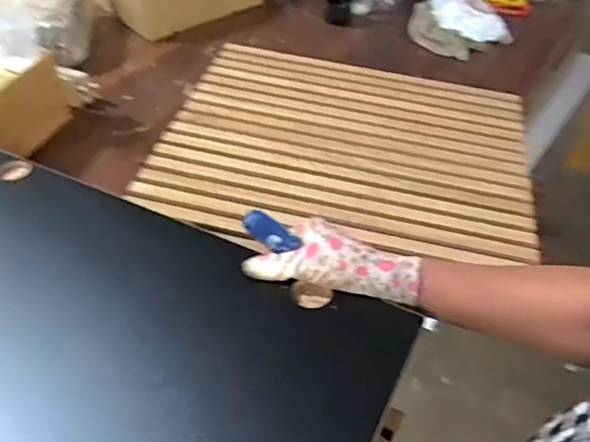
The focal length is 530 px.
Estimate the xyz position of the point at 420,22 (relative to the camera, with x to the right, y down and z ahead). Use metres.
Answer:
(0.254, -0.403, 1.077)

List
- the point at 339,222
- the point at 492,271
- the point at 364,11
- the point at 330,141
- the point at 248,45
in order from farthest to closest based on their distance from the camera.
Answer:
the point at 364,11 > the point at 248,45 > the point at 330,141 > the point at 339,222 > the point at 492,271

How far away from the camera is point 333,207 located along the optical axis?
74.4cm

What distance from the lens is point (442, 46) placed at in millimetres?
1050

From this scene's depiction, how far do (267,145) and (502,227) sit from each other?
1.05m

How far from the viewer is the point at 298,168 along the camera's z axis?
0.80m

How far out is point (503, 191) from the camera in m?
1.67

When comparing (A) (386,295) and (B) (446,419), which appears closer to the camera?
(A) (386,295)

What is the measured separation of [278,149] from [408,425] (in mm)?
852

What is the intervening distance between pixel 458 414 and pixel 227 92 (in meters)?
0.98

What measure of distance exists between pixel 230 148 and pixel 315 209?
0.18m

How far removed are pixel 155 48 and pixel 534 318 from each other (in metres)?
0.85

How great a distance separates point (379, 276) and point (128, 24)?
0.90 meters

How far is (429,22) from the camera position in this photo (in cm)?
107.0

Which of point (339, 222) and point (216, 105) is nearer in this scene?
point (339, 222)

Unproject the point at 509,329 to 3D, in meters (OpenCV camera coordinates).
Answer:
(0.176, 0.089, 0.437)

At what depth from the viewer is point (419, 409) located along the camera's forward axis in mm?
1347

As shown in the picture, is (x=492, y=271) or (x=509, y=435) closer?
(x=492, y=271)

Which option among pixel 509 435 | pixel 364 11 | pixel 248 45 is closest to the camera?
pixel 248 45

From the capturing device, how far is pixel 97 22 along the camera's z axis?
1.16 m

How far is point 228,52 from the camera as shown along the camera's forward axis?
1.01 metres

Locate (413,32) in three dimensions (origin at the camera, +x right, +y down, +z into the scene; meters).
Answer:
(0.241, -0.382, 1.078)

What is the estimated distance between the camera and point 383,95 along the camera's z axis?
92.5 centimetres
